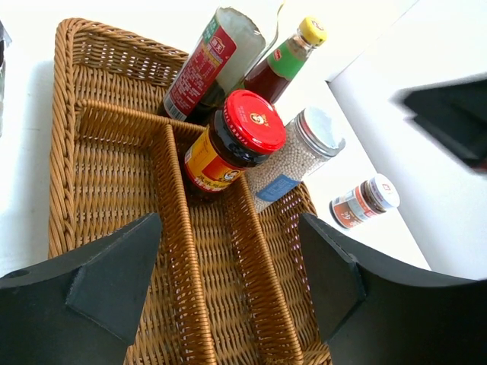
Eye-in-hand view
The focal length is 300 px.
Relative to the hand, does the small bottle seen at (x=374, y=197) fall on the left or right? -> Right
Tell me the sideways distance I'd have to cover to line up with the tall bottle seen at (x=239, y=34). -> Right by 0.6 cm
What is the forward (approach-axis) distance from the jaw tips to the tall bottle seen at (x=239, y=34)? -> Approx. 20.4 cm
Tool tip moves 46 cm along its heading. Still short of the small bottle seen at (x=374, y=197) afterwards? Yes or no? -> No
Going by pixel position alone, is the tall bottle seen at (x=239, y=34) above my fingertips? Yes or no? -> Yes
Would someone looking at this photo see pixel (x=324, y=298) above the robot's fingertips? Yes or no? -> No
